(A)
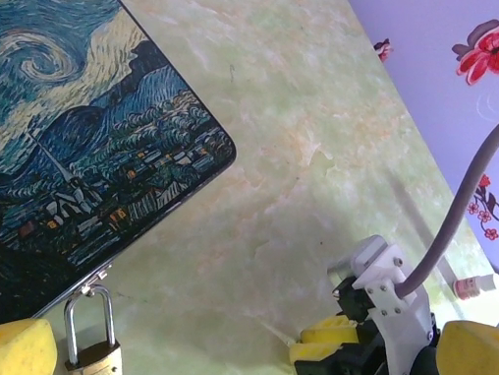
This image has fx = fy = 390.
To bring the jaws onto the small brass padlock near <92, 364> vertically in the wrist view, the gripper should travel eleven centimetres down.
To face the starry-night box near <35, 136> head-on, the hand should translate ten centimetres to the left and one centimetre up.
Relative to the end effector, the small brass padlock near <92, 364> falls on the left.
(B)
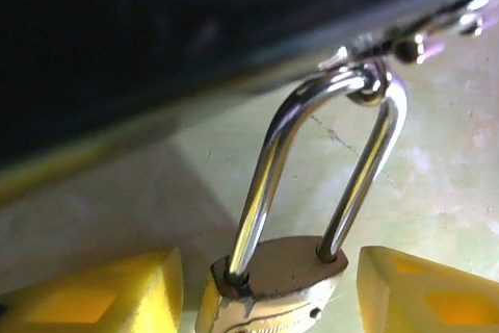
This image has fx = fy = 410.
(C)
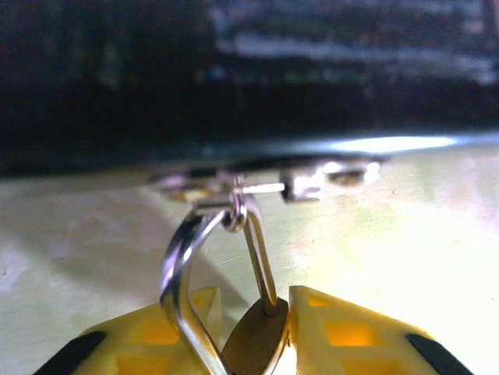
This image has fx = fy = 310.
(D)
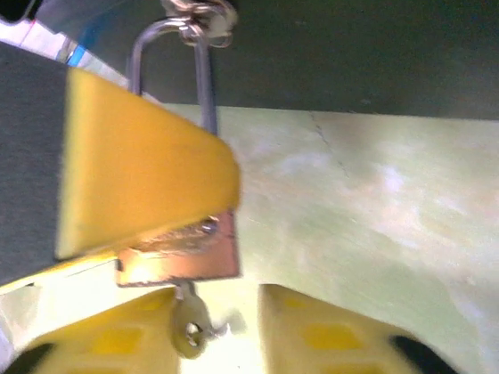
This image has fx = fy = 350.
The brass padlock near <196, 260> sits two centimetres from the gripper's fingertips.
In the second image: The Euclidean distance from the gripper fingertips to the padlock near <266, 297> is two centimetres.
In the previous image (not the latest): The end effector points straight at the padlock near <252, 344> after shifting zero centimetres to the left and one centimetre down.
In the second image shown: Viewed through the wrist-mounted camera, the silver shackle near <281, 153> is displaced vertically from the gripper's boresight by three centimetres up.
